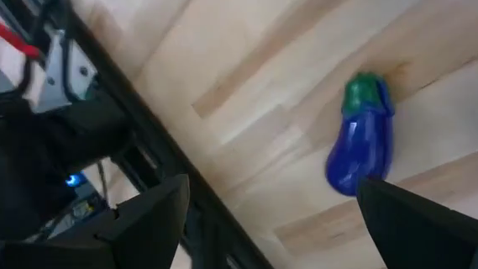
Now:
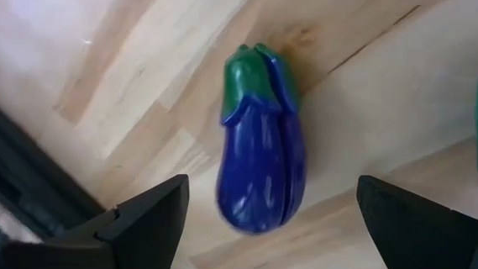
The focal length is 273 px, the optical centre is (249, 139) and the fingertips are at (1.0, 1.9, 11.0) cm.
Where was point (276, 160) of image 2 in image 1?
[378, 147]
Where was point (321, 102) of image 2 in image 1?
[406, 111]
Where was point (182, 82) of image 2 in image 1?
[303, 93]
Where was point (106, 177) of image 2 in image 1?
[218, 159]
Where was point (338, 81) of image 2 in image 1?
[420, 98]
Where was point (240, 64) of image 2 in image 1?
[359, 83]
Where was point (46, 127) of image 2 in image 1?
[179, 119]
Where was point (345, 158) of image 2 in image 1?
[420, 149]
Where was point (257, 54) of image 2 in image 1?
[370, 77]
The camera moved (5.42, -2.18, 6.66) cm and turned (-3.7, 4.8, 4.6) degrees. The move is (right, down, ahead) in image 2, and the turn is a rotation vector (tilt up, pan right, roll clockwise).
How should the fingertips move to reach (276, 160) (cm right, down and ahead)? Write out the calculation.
In image 1: (378, 147)
Lens distortion: small
Without the rotation = (378, 147) rotated by (3.7, -4.8, -4.6) degrees = (351, 120)
Parallax in x = 351 - 276 = 75 px
Pixels from centre = 351 - 249 = 102 px
Depth = (focal length × move right - pixels from centre × move ahead) / parallax = (273 × 5.42 - 102 × 6.66) / 75 = (1479.66 - 679.32) / 75 = 800.34 / 75 = 10.7 cm
Right of the camera = (x - centre x) × depth / focal length = (276 - 249) × 10.7 / 273 = 1.1 cm
Down from the camera = (y - centre y) × depth / focal length = (160 - 139) × 10.7 / 273 = 0.8 cm
Offset = (right, down, depth) - fingertips = (1.1, 0.8, 10.7) - (1.0, 1.9, 11.0) = (0.1, -1.1, -0.3) cm
If I closed now, would that point be between the fingertips? maybe
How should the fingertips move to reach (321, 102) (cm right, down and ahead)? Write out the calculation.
In image 1: (406, 111)
Lens distortion: small
Without the rotation = (406, 111) rotated by (3.7, -4.8, -4.6) degrees = (375, 83)
Parallax in x = 375 - 321 = 54 px
Pixels from centre = 375 - 249 = 126 px
Depth = (focal length × move right - pixels from centre × move ahead) / parallax = (273 × 5.42 - 126 × 6.66) / 54 = (1479.66 - 839.16) / 54 = 640.5 / 54 = 11.9 cm
Right of the camera = (x - centre x) × depth / focal length = (321 - 249) × 11.9 / 273 = 3.1 cm
Down from the camera = (y - centre y) × depth / focal length = (102 - 139) × 11.9 / 273 = -1.6 cm
Offset = (right, down, depth) - fingertips = (3.1, -1.6, 11.9) - (1.0, 1.9, 11.0) = (2.1, -3.5, 0.9) cm
If I closed now, would that point be between the fingertips? no
